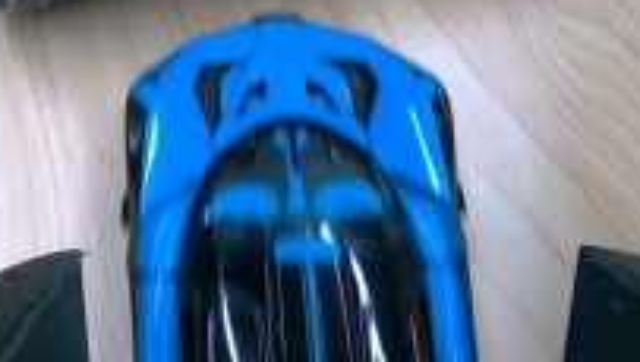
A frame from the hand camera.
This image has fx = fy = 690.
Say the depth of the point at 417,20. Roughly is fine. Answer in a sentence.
The depth of the point at 417,20 is 18 cm.
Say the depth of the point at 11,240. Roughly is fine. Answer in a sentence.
The depth of the point at 11,240 is 15 cm.
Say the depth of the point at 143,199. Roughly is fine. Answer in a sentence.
The depth of the point at 143,199 is 13 cm.
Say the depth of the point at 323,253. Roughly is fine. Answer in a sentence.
The depth of the point at 323,253 is 12 cm.
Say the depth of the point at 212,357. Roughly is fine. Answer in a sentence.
The depth of the point at 212,357 is 12 cm.
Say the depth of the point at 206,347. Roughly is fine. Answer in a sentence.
The depth of the point at 206,347 is 12 cm.
